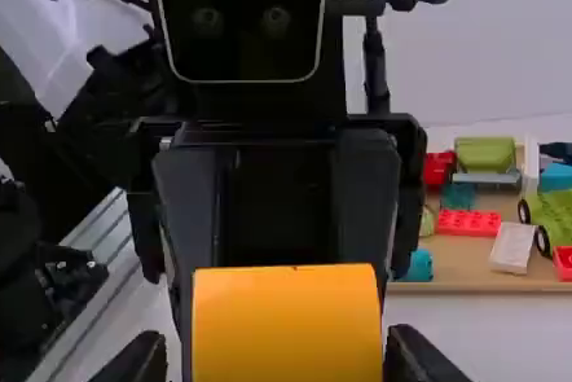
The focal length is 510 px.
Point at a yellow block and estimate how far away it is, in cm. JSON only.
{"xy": [286, 337], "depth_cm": 8.2}
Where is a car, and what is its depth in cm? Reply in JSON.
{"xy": [564, 218], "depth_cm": 48.1}
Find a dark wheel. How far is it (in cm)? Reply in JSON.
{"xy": [524, 214], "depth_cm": 51.3}
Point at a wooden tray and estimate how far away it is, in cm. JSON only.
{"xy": [461, 257], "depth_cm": 49.8}
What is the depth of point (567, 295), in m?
0.428
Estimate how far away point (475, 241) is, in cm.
51.3
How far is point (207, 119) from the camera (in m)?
0.168
